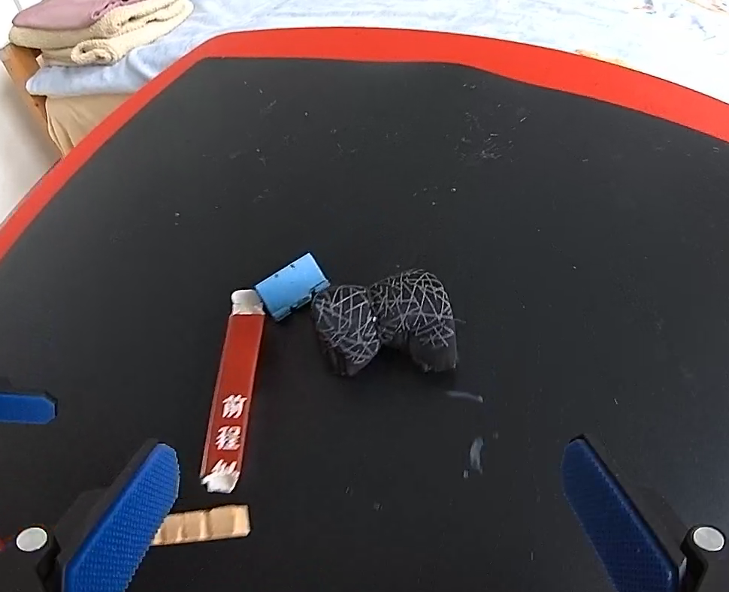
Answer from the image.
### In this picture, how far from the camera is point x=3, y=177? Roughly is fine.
113 cm

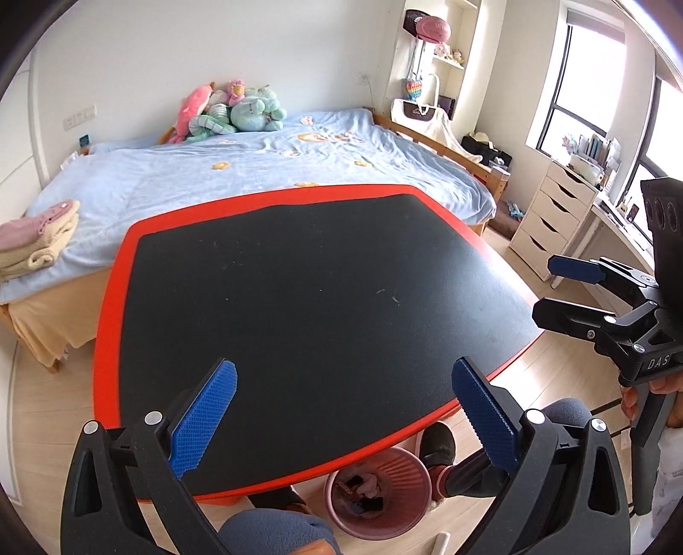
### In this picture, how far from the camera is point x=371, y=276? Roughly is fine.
40 cm

